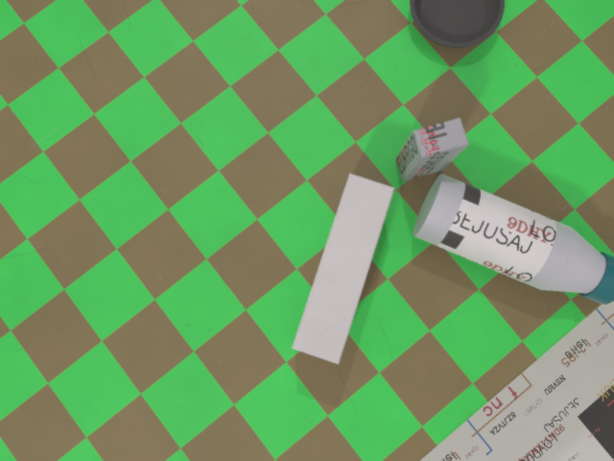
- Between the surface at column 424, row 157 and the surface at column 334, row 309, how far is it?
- 0.100 m
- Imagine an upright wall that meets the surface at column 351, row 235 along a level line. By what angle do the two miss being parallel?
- 90 deg
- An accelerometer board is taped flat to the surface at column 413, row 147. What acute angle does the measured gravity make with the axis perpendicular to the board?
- 89 deg
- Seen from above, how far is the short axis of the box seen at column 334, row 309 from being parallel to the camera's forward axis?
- 72 deg
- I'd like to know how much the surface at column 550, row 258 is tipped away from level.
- 18 deg
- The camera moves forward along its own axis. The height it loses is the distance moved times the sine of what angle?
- 82 deg
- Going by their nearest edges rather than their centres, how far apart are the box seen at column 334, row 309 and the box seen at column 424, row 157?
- 0.020 m
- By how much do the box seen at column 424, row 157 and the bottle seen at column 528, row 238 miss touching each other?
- 0.006 m
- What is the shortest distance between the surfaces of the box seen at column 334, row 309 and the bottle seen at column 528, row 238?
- 0.024 m
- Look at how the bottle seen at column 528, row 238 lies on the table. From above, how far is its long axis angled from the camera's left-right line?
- 23 deg
